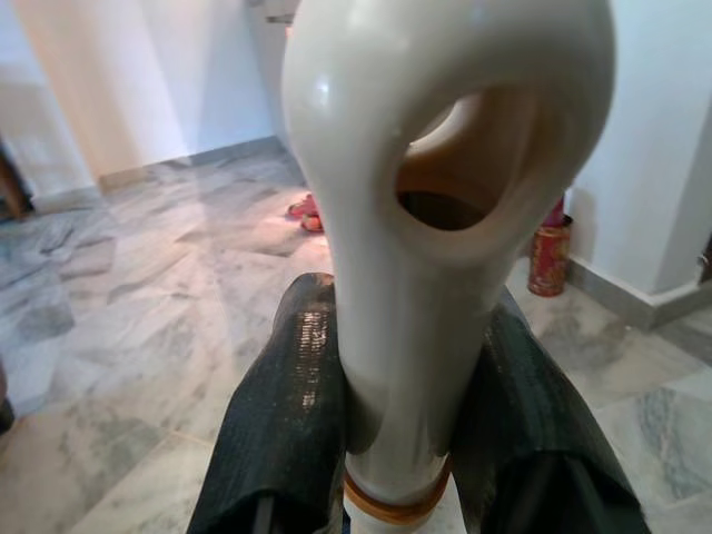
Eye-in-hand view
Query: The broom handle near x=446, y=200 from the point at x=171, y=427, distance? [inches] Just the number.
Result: 47
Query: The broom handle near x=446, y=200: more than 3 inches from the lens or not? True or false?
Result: false
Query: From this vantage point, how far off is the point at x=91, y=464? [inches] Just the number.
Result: 40
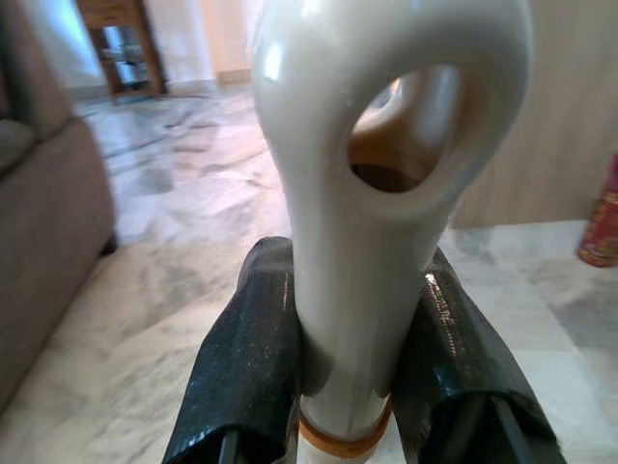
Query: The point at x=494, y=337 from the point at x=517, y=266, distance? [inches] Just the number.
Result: 46
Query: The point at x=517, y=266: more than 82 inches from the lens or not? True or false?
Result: false
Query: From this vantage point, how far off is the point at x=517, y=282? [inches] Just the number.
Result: 42
